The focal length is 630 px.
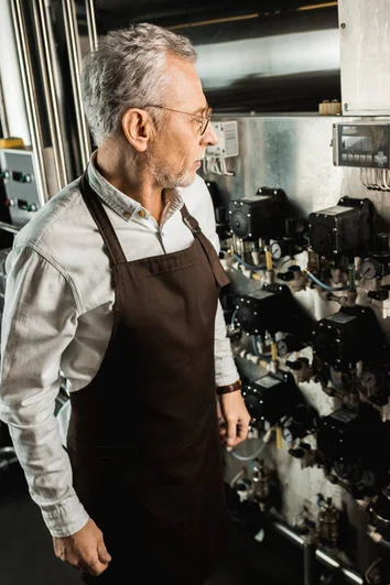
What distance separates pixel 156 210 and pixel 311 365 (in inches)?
35.0

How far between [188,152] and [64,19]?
1.33 metres

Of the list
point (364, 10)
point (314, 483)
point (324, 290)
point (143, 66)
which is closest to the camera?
point (143, 66)

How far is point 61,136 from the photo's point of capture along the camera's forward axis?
8.97 ft

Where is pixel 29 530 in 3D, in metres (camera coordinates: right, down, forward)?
(-0.75, 1.08, 2.87)

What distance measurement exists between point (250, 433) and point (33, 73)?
1.78 meters

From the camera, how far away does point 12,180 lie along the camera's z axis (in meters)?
3.03

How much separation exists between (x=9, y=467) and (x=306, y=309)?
6.47ft

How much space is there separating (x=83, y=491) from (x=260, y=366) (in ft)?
3.26

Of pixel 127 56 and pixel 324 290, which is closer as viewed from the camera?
pixel 127 56

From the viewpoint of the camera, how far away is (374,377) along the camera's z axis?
6.18 feet

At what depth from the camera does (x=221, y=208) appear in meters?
2.34

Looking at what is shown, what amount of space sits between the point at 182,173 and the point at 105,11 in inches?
62.3

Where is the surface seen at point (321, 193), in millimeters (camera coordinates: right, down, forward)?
(405, -318, 2000)

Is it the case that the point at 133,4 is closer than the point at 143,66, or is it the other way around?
the point at 143,66

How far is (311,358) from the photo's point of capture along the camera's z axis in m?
2.24

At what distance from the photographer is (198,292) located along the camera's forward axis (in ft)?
5.25

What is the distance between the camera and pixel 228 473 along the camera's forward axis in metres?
2.84

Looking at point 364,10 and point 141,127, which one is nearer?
point 141,127

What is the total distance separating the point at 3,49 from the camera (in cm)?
288

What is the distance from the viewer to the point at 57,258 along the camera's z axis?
1.39 m

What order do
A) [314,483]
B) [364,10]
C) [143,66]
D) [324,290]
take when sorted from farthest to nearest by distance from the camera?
[314,483] → [324,290] → [364,10] → [143,66]

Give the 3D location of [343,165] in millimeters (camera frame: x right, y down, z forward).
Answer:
(428, -366, 1800)
